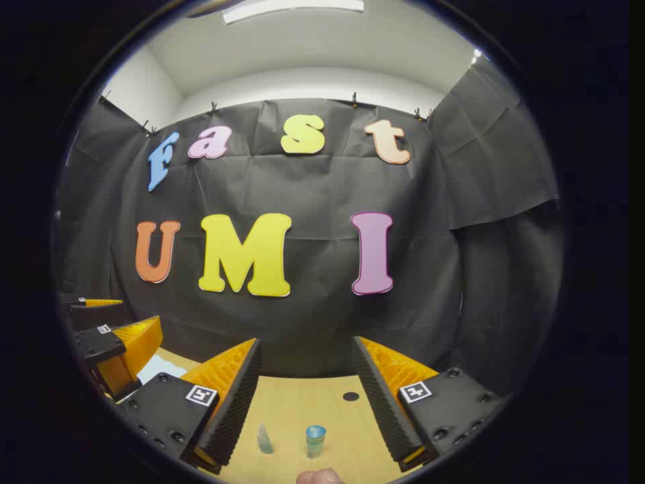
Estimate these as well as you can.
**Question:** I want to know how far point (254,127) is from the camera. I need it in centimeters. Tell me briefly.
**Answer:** In camera coordinates, point (254,127) has a depth of 77.6 cm.

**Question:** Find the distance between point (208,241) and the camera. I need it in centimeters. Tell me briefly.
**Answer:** In this image, the depth of point (208,241) is roughly 70.6 cm.

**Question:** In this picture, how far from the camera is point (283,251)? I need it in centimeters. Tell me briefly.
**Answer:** The depth of point (283,251) is 71.5 cm.

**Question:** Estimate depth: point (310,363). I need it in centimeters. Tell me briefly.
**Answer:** Measured from the camera, point (310,363) is 69.0 cm away.

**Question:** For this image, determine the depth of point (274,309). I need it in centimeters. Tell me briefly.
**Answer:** Looking through the camera, point (274,309) is about 68.8 cm away.

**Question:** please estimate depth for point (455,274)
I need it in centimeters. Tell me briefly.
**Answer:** Along the camera's viewing axis, point (455,274) is 75.8 cm out.

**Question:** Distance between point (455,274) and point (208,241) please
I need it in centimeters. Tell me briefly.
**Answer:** Between point (455,274) and point (208,241), the distance is 94.2 cm.

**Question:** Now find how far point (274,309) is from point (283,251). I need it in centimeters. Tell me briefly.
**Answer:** The distance from point (283,251) to point (274,309) is 22.3 cm.

